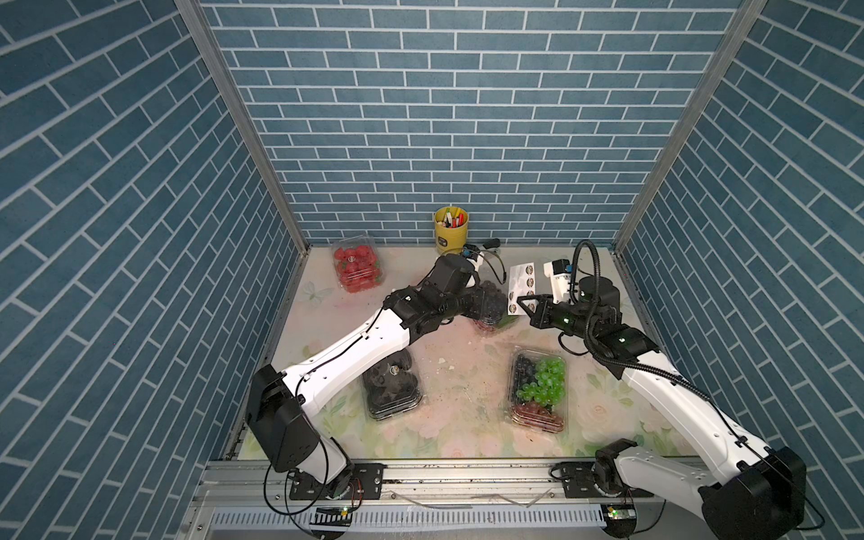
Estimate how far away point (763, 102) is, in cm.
70.2
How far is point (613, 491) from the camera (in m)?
0.696
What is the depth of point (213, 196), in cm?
79.7
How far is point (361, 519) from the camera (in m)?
0.713
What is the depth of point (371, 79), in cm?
83.4
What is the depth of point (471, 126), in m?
0.924
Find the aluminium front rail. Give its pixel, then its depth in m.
(523, 479), 0.768 m
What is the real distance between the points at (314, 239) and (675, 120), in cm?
121.5
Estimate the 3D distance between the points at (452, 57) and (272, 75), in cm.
45.1
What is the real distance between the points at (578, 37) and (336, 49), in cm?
56.6
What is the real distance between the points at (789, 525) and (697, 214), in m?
0.714
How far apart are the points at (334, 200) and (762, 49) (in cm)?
115.7
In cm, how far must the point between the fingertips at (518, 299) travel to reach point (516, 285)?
3.6
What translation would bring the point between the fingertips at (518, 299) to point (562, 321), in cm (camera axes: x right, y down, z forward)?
6.4, 3.5, -11.4
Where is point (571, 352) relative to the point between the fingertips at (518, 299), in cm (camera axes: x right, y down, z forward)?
7.8, 9.5, -12.1
